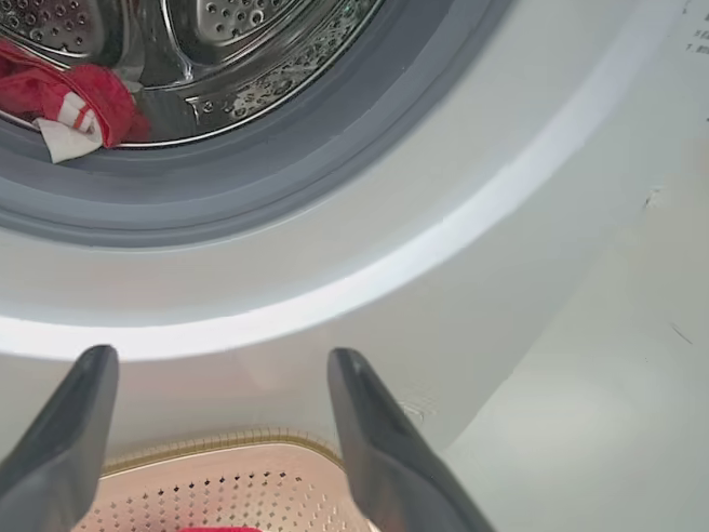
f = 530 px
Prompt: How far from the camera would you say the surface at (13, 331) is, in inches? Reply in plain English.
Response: Estimated at 10.2 inches.

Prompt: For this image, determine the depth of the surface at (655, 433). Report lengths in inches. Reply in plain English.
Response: 26.0 inches.

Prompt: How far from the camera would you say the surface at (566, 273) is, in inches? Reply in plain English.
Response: 14.0 inches or so.

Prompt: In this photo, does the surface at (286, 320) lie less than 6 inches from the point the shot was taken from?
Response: No.

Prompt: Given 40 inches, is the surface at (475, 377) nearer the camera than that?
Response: Yes.

